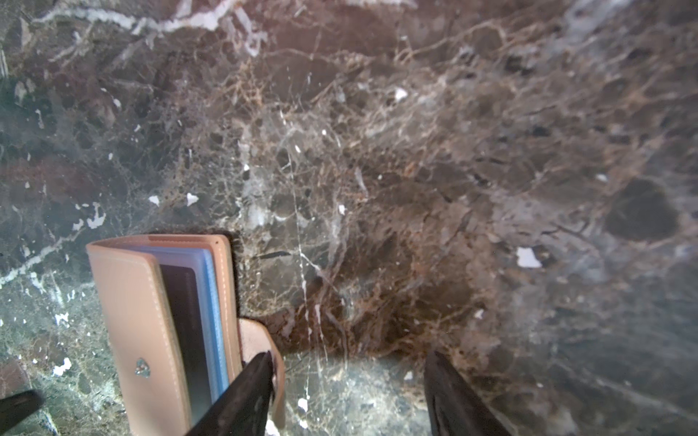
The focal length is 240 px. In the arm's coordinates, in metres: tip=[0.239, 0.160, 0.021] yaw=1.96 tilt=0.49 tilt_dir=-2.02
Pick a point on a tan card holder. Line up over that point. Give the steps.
Tan card holder: pixel (127, 274)
Spot straight below the gripper: (356, 346)
Gap right in the picture ≈ -0.095 m
Gap up in the picture ≈ 0.028 m
Picture right, in the arm's axes = (cos(yaw), sin(yaw)) = (cos(1.96), sin(1.96)) = (-0.379, 0.925)
Picture up, in the arm's axes = (-sin(yaw), cos(yaw)) = (-0.925, -0.379)
Move = gap right × picture right + gap up × picture up = -0.095 × (-0.379, 0.925) + 0.028 × (-0.925, -0.379) = (0.010, -0.098) m
New position = tip + move = (0.239, 0.160) + (0.010, -0.098) = (0.249, 0.062) m
Length of the move = √(0.010² + (-0.098)²) = 0.099 m
Lined up before the move (within 0.02 m)? 0.099 ≥ 0.02, so no
